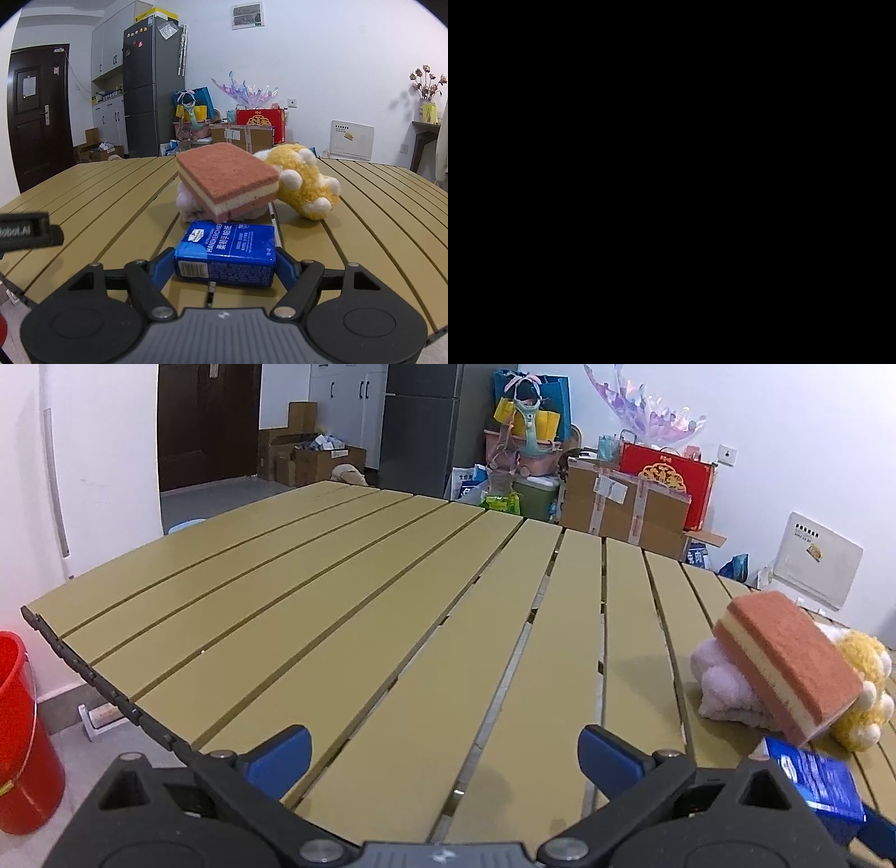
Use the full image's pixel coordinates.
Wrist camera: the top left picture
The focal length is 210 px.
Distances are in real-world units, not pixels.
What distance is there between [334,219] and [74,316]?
265 millimetres

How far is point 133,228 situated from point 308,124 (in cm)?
195.6

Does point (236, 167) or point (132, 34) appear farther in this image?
point (132, 34)

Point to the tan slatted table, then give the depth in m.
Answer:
(378, 210), 0.249 m

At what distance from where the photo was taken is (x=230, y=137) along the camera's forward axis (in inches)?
60.77

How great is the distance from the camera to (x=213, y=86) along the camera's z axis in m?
1.994

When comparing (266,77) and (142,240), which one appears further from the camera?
(266,77)

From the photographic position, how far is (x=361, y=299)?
55 mm

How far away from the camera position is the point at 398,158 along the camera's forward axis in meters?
1.450

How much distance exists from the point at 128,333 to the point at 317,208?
210 millimetres

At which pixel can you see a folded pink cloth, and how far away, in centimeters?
(190, 207), 22.2 centimeters

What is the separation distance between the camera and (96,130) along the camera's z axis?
2760 mm

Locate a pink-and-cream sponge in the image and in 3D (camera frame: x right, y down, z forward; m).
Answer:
[230, 176], at (0.005, -0.023, 0.185)

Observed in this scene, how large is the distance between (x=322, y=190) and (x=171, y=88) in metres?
2.273

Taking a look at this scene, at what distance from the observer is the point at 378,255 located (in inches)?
6.47

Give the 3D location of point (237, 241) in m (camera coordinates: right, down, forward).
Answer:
(0.009, 0.027, 0.140)

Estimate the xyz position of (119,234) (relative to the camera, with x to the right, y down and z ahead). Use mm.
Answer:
(-125, 38, 223)

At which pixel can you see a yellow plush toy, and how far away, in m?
(305, 182), 0.199 m

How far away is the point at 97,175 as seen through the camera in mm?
467

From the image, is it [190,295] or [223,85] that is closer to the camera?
[190,295]

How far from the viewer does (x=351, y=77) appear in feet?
4.589
